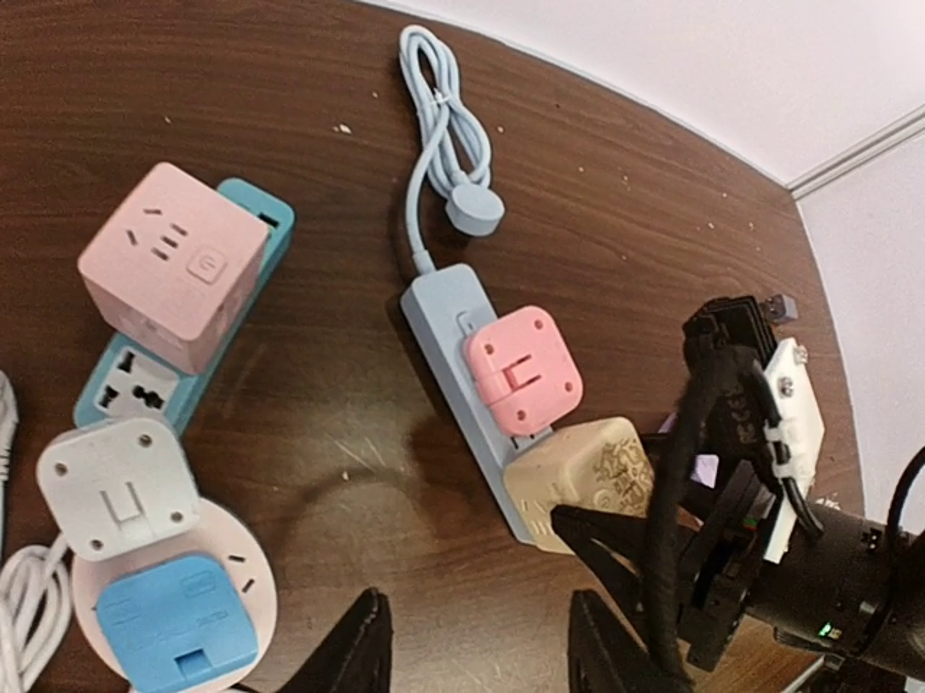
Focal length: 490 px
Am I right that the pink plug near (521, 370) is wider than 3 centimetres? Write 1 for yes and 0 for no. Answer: 1
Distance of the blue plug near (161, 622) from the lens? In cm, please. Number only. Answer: 15.2
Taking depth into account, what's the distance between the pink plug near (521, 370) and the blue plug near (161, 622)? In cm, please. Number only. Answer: 22.1
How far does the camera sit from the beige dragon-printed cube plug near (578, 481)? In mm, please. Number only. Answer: 216
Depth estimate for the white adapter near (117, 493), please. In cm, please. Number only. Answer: 15.4
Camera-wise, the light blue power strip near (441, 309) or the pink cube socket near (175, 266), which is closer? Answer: pink cube socket
